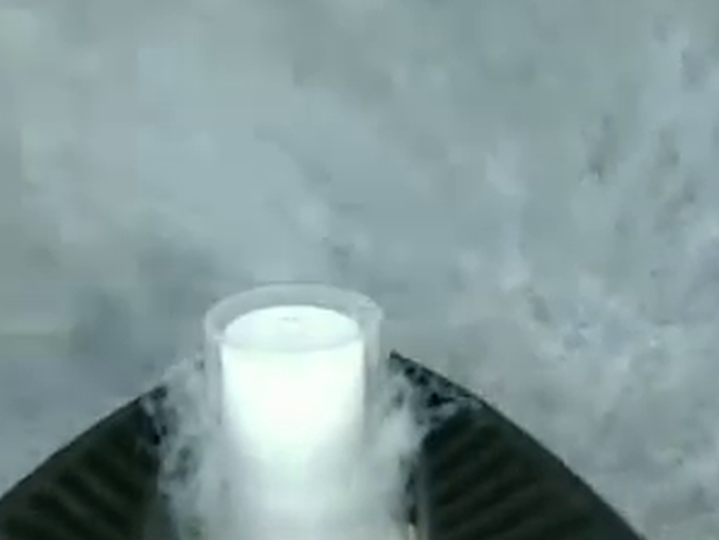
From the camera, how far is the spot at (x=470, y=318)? The camera is 13.5 centimeters from the spot at (x=470, y=318).
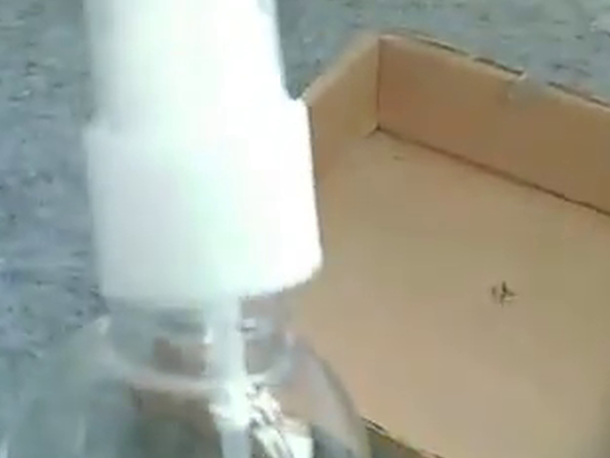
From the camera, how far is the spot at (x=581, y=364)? The camera is 27.5 centimeters from the spot at (x=581, y=364).
